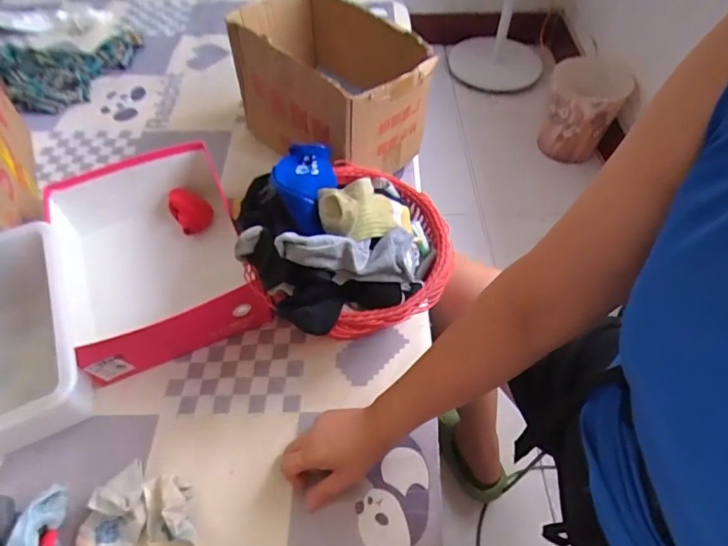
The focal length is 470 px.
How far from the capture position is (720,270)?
0.234 meters

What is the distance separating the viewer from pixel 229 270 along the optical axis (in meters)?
0.718

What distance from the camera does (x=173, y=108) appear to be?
97.3cm

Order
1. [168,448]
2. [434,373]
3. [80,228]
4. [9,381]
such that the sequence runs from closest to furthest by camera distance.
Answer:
[434,373] < [168,448] < [9,381] < [80,228]

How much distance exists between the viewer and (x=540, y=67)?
6.122 ft

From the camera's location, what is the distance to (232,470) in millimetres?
556

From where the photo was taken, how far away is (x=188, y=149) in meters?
0.744

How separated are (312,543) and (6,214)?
575 millimetres

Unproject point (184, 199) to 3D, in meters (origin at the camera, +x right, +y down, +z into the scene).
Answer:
(-0.282, -0.116, 0.741)

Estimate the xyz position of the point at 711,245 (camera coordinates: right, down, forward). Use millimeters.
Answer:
(177, -14, 239)

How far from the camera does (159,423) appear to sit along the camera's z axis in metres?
0.582

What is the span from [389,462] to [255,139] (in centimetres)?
70.0

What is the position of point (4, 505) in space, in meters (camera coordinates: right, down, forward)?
(-0.377, 0.243, 0.494)

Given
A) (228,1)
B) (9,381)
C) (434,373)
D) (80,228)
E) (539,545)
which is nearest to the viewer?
(434,373)

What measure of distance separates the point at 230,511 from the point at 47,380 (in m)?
0.322

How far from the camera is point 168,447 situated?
56.4 cm

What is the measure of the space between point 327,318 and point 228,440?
0.636 ft

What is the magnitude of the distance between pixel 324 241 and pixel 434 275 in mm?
175

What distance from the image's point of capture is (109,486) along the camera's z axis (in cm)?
51.4

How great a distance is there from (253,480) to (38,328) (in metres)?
0.374

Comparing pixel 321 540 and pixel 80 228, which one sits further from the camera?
pixel 80 228

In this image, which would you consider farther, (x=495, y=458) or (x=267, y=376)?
(x=495, y=458)

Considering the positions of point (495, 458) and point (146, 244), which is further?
point (495, 458)
